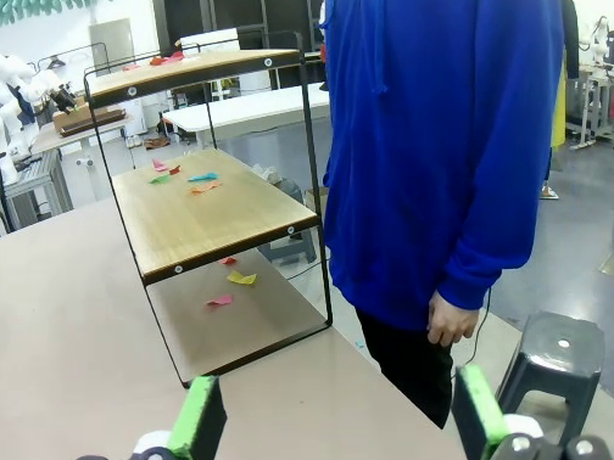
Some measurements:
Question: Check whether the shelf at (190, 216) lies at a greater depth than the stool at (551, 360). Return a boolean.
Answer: False

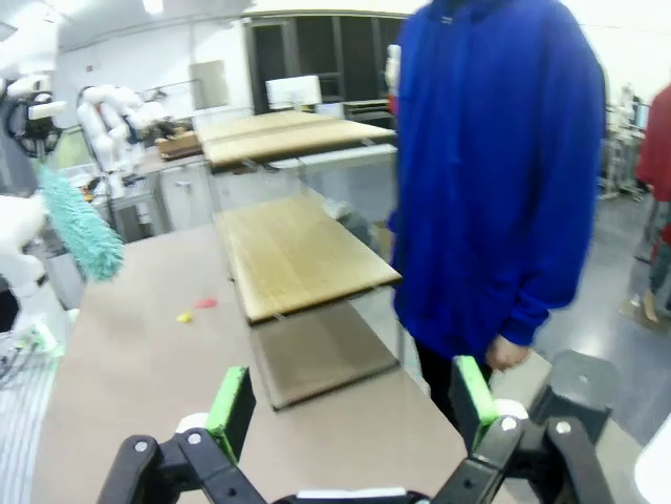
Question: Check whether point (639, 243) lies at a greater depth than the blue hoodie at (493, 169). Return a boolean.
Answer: True

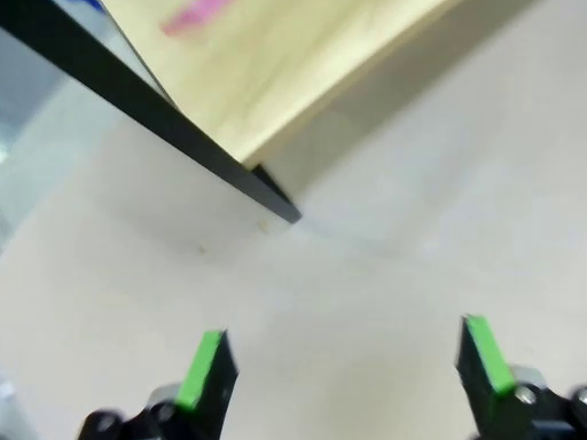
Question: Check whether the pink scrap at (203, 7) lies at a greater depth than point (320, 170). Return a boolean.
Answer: False

